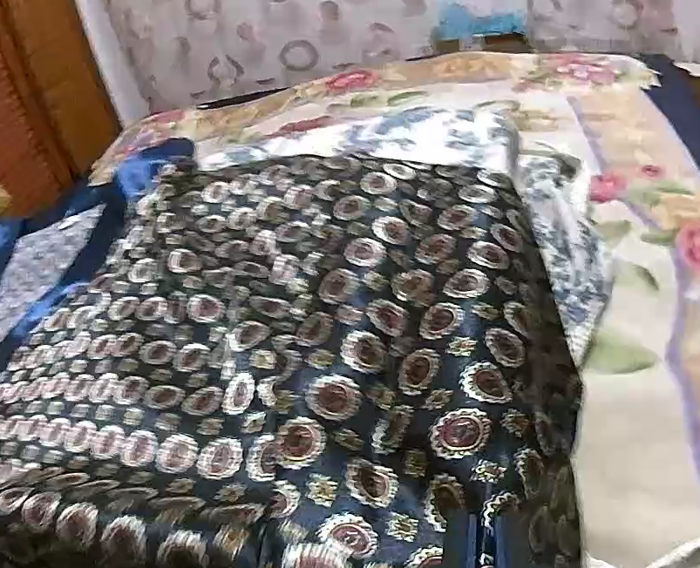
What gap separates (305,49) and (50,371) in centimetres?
202.5

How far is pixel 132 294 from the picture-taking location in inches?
9.78

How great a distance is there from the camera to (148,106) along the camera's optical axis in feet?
7.540

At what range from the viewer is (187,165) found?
31.4 centimetres

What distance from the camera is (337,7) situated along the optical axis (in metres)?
1.885

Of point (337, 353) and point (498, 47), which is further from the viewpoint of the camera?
point (498, 47)

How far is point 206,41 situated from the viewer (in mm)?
2057

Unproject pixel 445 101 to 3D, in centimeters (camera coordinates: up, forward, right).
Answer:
(39.3, 110.5, 18.1)

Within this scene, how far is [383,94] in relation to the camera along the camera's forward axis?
1.216 meters

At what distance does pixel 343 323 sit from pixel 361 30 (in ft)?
6.530

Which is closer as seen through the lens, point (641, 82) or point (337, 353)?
point (337, 353)

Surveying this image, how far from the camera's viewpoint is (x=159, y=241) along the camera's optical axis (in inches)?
10.49

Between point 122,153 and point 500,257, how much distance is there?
1431mm

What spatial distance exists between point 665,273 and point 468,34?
56.32 inches

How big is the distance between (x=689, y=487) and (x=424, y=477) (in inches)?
13.27

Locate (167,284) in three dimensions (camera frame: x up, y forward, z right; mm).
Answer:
(3, 243, -85)

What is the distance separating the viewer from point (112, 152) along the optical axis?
142.5 centimetres

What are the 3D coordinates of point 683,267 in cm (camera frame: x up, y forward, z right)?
(3.1, 53.8, 37.4)

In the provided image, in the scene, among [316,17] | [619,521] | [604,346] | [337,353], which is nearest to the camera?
[337,353]

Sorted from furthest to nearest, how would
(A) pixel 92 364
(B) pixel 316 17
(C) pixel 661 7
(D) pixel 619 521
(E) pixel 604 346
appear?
(B) pixel 316 17 > (C) pixel 661 7 > (E) pixel 604 346 > (D) pixel 619 521 > (A) pixel 92 364

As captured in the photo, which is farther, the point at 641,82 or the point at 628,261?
the point at 641,82

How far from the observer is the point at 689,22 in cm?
155.4

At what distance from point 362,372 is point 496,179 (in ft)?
0.389
